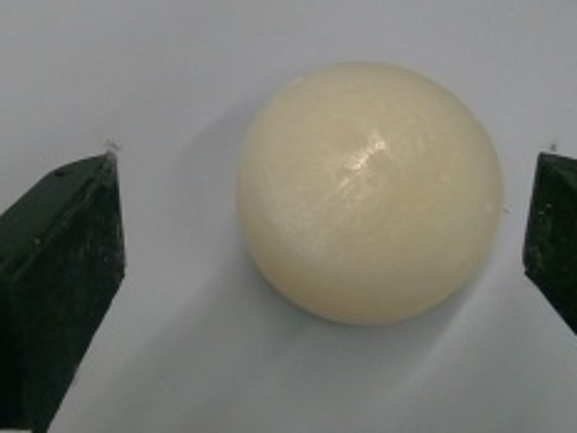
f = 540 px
The depth of the cream-coloured ball at (369, 187) is 12.6 cm.
In reality, the cream-coloured ball at (369, 187) is 6.3 cm wide.
